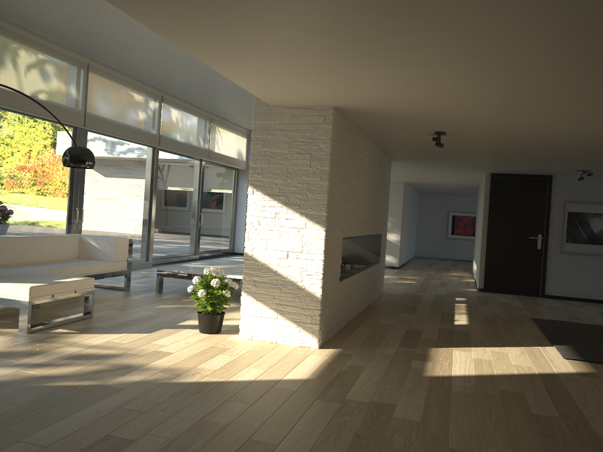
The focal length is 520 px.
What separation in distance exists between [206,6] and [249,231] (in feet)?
7.61

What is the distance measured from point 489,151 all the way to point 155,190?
5575 mm

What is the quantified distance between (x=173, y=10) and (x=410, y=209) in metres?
11.6

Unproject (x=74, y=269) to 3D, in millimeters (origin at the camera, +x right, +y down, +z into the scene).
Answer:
(-2403, 536, 5527)

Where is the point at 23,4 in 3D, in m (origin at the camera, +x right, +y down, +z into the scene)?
(-2.86, -2.21, 5.37)

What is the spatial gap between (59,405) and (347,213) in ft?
9.84

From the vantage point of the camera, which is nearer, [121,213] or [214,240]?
[121,213]

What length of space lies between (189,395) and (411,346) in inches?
85.7

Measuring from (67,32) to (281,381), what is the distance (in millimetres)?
5055

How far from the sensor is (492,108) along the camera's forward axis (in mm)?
3911

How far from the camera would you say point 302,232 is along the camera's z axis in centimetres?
424

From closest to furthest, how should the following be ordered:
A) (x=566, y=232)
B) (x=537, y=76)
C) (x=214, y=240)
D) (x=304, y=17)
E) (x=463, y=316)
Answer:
(x=304, y=17) → (x=537, y=76) → (x=463, y=316) → (x=566, y=232) → (x=214, y=240)

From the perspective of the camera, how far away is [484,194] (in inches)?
338

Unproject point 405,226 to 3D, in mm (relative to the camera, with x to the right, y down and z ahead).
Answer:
(2502, 183, 12572)

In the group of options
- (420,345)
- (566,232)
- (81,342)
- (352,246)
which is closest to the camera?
(81,342)

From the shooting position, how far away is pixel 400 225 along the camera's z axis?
1163cm

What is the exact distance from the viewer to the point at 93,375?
321 centimetres

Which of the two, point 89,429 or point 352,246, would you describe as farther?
point 352,246

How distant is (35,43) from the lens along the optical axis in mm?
6313

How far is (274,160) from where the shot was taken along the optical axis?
4.31m

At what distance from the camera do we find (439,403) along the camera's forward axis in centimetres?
310

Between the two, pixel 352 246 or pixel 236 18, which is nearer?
pixel 236 18

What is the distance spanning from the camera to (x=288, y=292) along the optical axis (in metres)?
4.27
